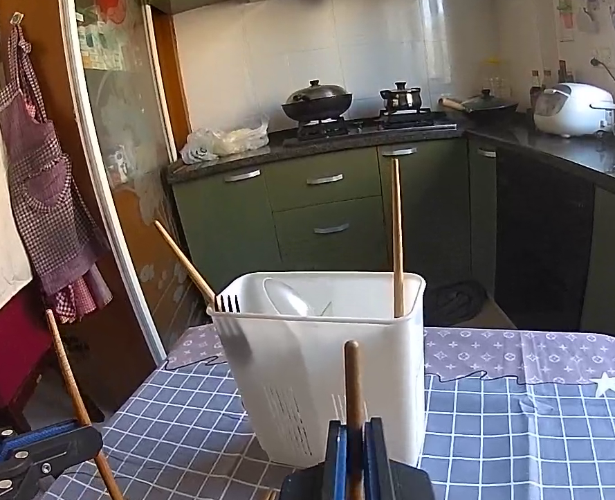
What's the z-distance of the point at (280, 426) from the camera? 31.7 centimeters, roughly.
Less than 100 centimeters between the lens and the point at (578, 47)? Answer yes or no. no
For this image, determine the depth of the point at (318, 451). 31.1 centimeters.
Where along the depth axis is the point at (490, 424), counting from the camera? I'd estimate 33.7 centimeters.
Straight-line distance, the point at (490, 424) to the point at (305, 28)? Looks like 219.8 centimeters.
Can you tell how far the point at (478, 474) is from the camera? Approximately 28.9 centimeters.
